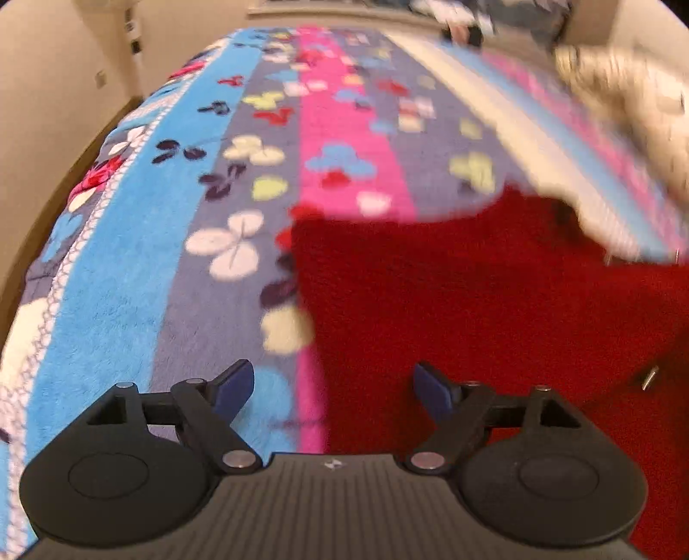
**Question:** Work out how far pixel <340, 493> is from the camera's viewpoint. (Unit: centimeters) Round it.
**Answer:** roughly 5cm

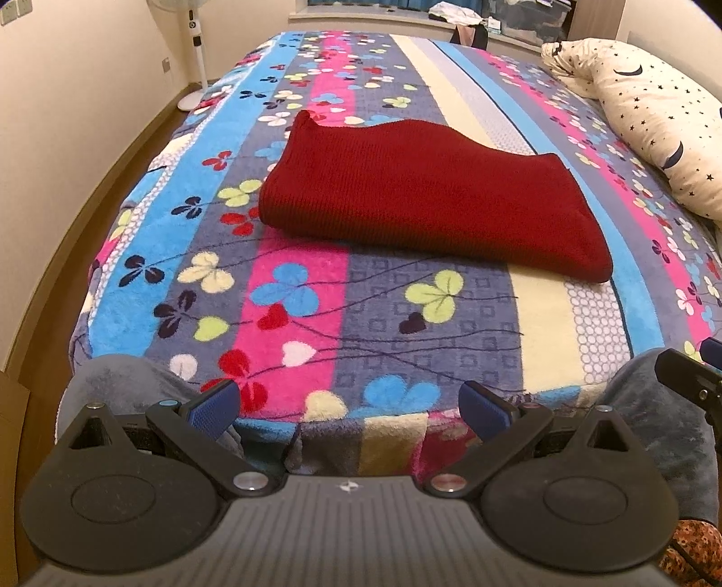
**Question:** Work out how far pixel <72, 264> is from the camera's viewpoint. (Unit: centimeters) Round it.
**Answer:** roughly 100cm

